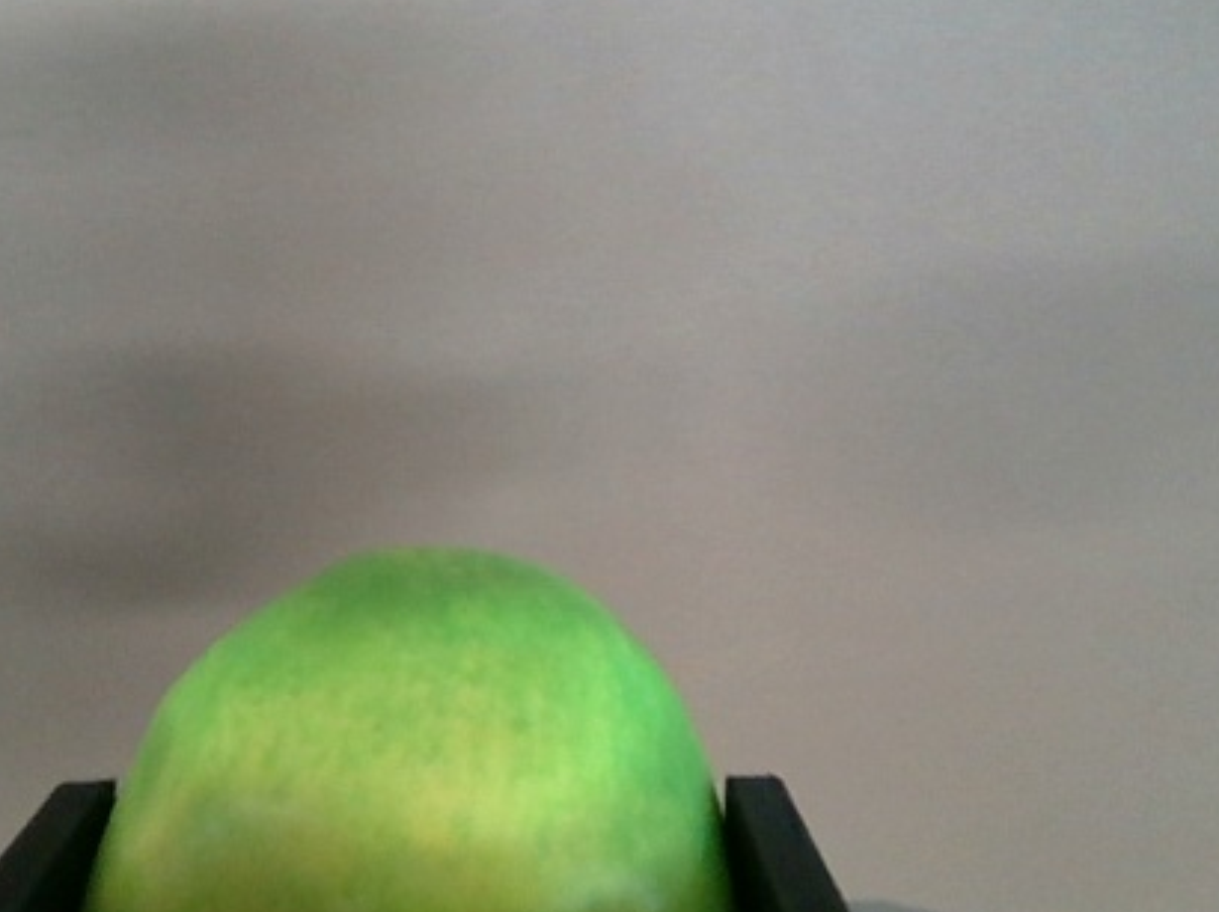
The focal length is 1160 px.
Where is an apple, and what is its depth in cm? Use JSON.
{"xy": [414, 839], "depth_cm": 11.7}
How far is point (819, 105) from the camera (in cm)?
30.4
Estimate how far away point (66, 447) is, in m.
0.342
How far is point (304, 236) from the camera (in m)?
0.317
